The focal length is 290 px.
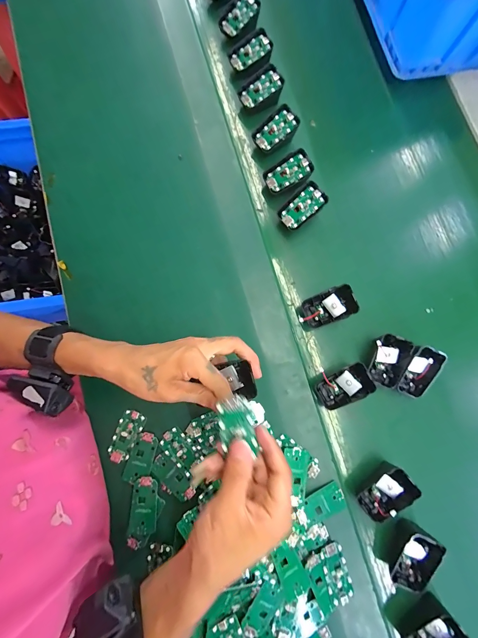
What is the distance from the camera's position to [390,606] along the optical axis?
1.172 ft

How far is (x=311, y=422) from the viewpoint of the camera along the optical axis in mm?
377

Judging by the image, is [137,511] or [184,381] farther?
[137,511]

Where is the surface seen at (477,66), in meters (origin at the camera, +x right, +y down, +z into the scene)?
(0.420, -0.445, 0.504)

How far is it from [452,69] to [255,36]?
0.343 metres

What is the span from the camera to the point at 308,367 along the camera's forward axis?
15.67 inches

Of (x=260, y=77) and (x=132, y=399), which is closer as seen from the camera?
(x=132, y=399)

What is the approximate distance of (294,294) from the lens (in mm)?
425

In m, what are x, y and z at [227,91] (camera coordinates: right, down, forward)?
(-0.019, -0.391, 0.491)

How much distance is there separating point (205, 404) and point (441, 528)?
1.757ft

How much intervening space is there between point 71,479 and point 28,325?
0.560 ft

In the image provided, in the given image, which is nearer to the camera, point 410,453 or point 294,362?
point 294,362

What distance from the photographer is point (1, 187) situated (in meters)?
0.657

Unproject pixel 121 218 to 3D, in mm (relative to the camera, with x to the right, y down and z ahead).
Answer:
(-174, -149, 424)

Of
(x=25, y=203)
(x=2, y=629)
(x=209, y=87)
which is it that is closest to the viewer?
(x=2, y=629)

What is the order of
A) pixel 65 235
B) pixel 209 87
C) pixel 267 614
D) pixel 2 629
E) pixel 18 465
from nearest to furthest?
1. pixel 2 629
2. pixel 18 465
3. pixel 267 614
4. pixel 65 235
5. pixel 209 87

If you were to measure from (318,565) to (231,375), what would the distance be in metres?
0.257

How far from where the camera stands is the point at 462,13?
1.317ft

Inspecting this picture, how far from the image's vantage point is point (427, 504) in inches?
21.70

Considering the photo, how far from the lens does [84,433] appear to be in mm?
339

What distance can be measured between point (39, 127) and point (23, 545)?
567 mm

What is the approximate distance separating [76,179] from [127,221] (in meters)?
0.109

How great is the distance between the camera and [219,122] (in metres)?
0.459
